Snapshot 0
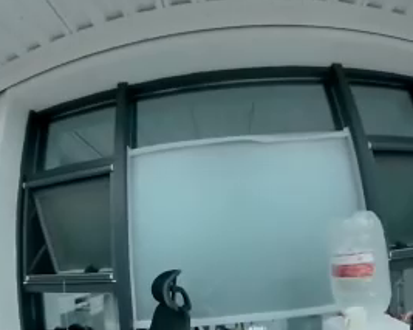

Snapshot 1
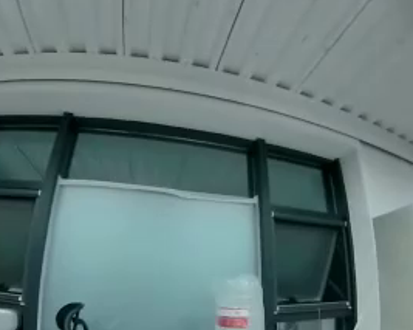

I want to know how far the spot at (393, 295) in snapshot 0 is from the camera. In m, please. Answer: ~1.46 m
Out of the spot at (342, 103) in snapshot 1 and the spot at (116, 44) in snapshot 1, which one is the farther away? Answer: The spot at (342, 103) in snapshot 1
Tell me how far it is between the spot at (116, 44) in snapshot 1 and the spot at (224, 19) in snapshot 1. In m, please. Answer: ~0.79 m
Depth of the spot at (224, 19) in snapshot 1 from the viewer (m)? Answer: ~1.58 m
